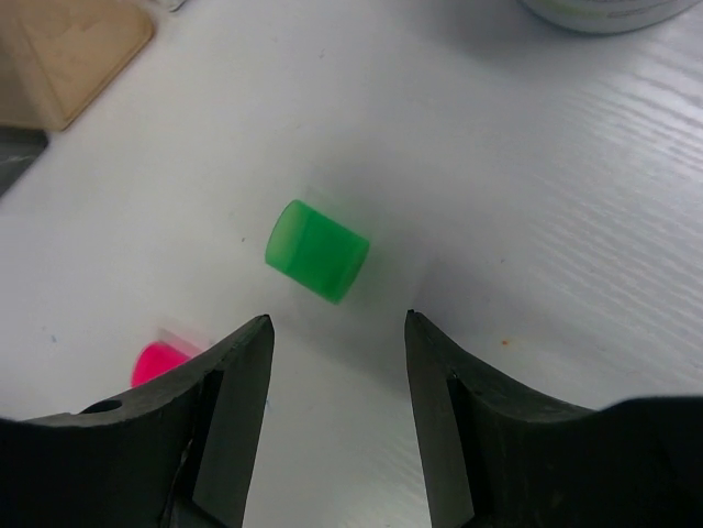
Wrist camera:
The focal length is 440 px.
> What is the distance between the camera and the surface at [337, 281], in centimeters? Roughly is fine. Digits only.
15
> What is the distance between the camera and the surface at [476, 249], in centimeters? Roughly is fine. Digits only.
14
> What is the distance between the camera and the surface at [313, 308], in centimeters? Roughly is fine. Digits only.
17
